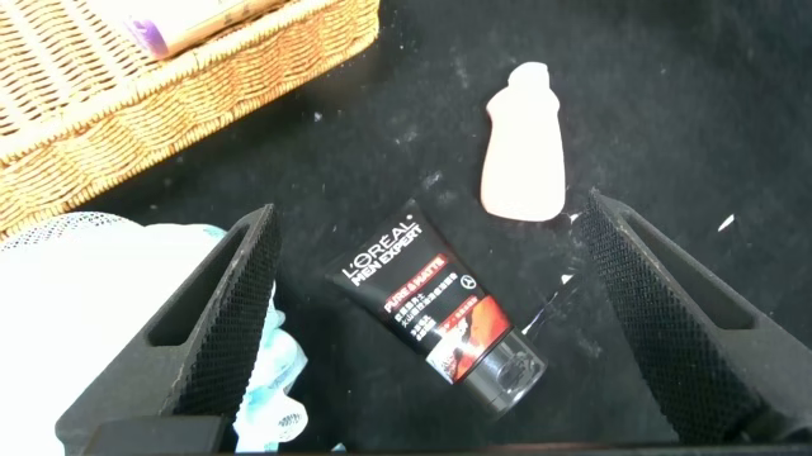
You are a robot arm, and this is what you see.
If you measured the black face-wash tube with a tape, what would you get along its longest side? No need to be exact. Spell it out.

one hundred twenty-one millimetres

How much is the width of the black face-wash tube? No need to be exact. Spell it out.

fifty millimetres

